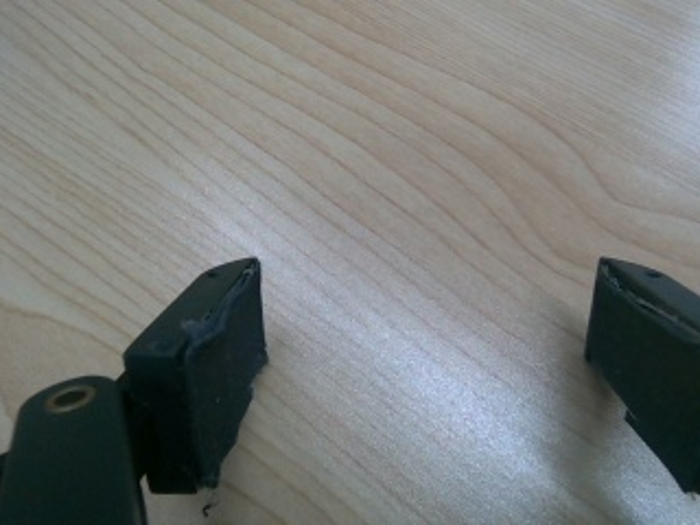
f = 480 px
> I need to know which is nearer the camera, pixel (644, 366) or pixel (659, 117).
pixel (644, 366)
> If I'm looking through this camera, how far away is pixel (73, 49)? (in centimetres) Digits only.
16.3
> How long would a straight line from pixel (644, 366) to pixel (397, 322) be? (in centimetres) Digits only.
5.2
